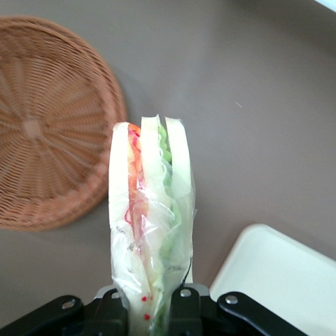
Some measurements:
The camera sees the sandwich located at x=151, y=210 at a depth of 14.0 cm.
In this image, the depth of point x=168, y=170 is roughly 16.0 cm.
The 3D distance between point x=185, y=103 and the sandwich located at x=151, y=210 comes to 31.3 cm.
The estimated depth of point x=330, y=26 from the camera is 41.4 cm.
